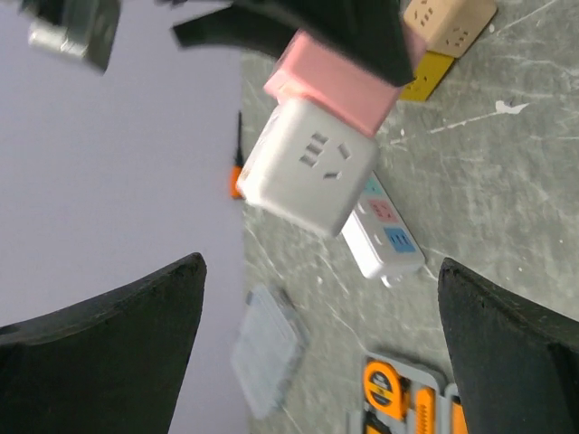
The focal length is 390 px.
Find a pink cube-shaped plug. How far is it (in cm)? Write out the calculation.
Location: (315, 74)
Opposite edges: (279, 60), (383, 120)
Apparent span = sqrt((383 - 279)**2 + (120 - 60)**2) = 120 px
Physical span ~ 5.9 cm
Distance from the camera = focal length * physical span / apparent span = 390 * 5.9 / 120 = 19.2 cm
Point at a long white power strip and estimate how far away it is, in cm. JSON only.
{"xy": [384, 249], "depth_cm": 40.6}
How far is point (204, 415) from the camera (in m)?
0.74
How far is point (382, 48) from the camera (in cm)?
18.6
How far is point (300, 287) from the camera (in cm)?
64.4
